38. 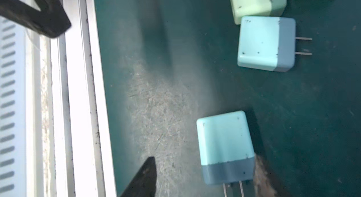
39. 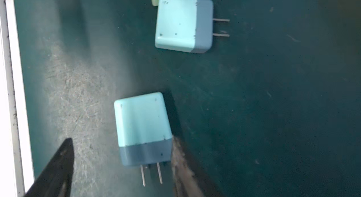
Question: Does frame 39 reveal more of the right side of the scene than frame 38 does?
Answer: yes

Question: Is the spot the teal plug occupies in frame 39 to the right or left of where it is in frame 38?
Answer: left

